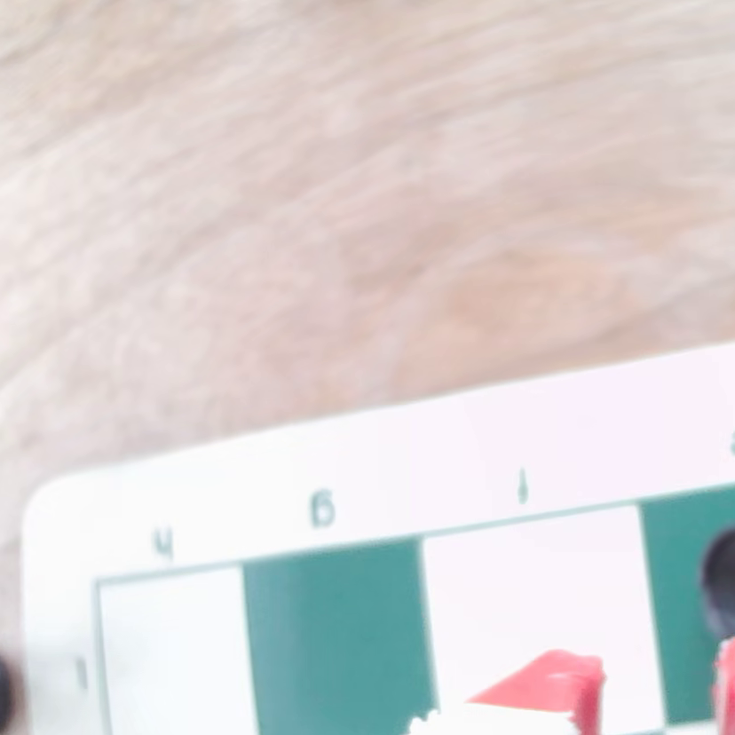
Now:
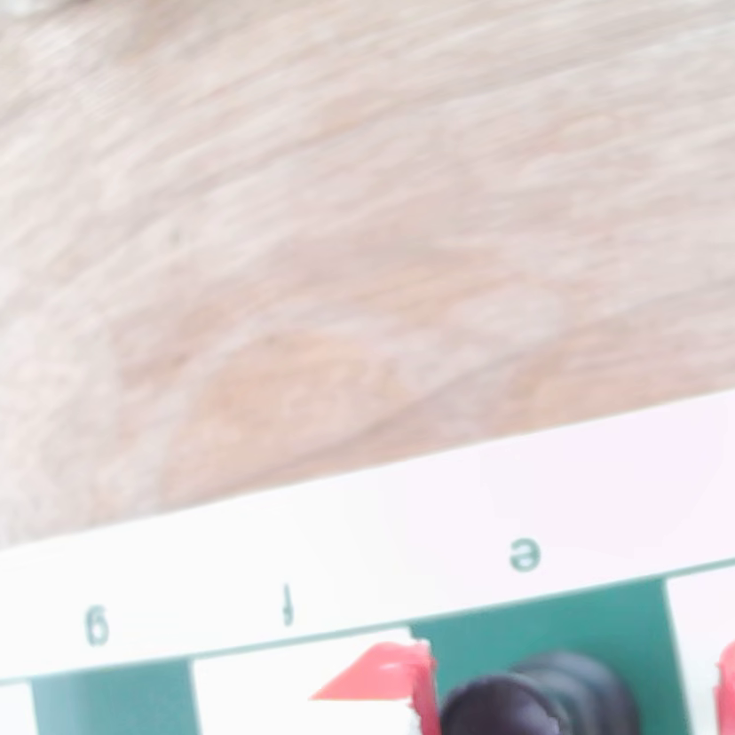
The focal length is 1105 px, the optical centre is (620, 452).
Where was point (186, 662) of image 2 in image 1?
[417, 540]
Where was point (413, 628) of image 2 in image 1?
[643, 506]
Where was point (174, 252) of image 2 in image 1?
[407, 176]
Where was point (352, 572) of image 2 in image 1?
[586, 456]
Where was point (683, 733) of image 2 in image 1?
out of view
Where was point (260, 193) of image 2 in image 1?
[492, 129]
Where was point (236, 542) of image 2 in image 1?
[473, 430]
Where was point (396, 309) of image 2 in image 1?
[627, 234]
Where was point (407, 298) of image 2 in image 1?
[637, 225]
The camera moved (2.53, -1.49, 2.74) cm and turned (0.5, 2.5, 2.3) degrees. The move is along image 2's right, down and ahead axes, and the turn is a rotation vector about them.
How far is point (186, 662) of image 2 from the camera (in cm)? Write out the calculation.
Same point in image 1: (417, 540)
Lens distortion: too large to triangulate
Depth by eye ≈ 15.7 cm
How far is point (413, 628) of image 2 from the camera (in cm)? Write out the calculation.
Same point in image 1: (643, 506)
Lens distortion: small
Corrected for the turn = (643, 506) rotated by (-0.5, -2.5, -2.3) degrees = (597, 516)
Shift in x = 597 - 413 = 184 px
Pixels from centre = 597 - 620 = -23 px
Depth = (focal length · move right - pixels from centre · move ahead) / shift = (1105 · 2.53 - (-23) · 2.74) / 184 = (2795.65 - (-63.02)) / 184 = 2858.67 / 184 = 15.5 cm
